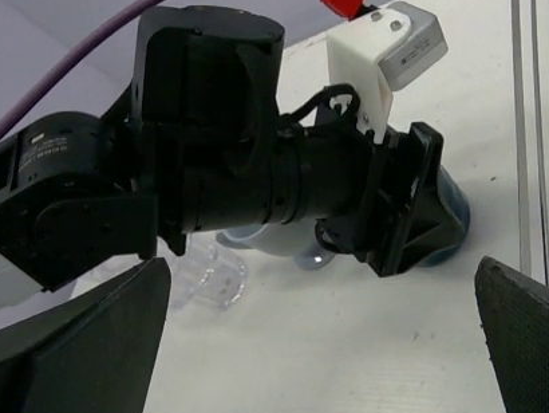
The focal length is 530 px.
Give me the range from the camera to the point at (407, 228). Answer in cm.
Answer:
31.7cm
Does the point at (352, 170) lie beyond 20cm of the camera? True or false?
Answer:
True
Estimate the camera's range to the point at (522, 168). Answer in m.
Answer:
0.413m
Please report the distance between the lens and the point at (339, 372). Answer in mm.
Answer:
452mm
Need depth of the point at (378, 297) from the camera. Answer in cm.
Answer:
45.9cm
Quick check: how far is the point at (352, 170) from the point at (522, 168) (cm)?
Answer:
19.0cm
